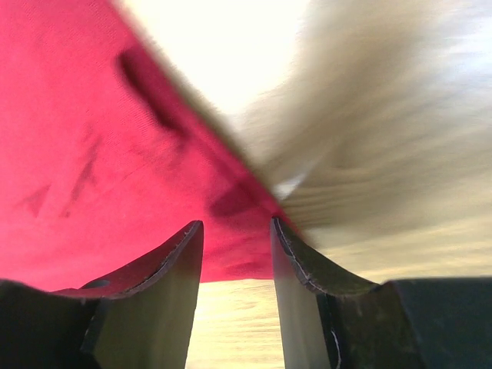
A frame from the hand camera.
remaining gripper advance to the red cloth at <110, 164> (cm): 3.2
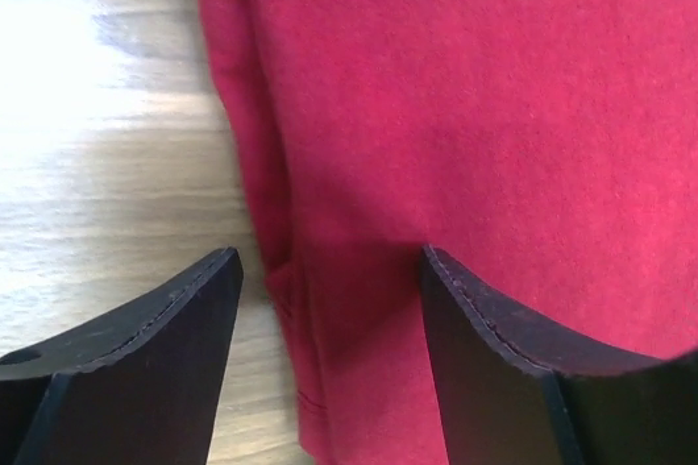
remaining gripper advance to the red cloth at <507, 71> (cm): 3.2
